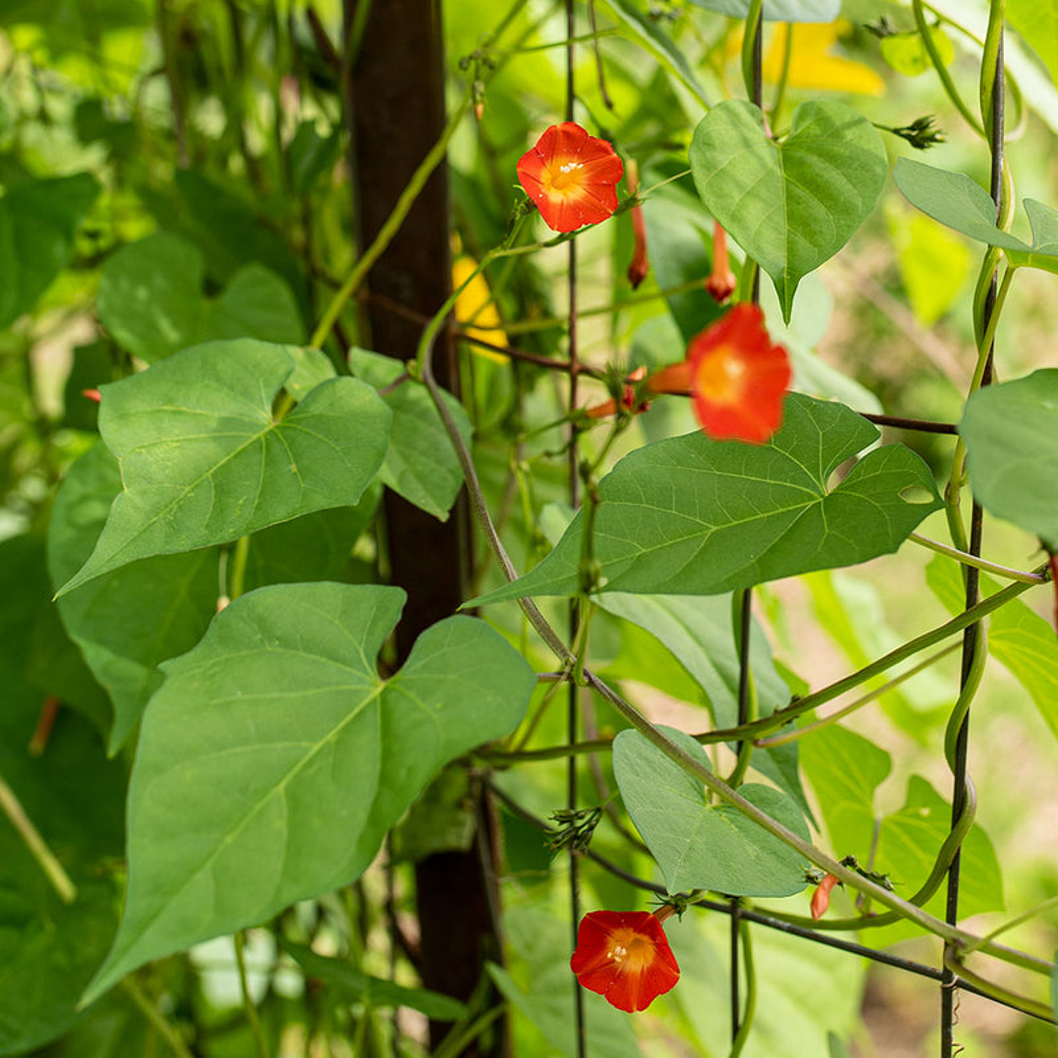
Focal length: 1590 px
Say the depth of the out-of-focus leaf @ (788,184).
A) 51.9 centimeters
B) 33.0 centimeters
B
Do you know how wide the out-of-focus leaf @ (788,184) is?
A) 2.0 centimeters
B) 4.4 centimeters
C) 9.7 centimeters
B
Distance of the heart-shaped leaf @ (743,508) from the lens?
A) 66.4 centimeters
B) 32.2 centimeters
B
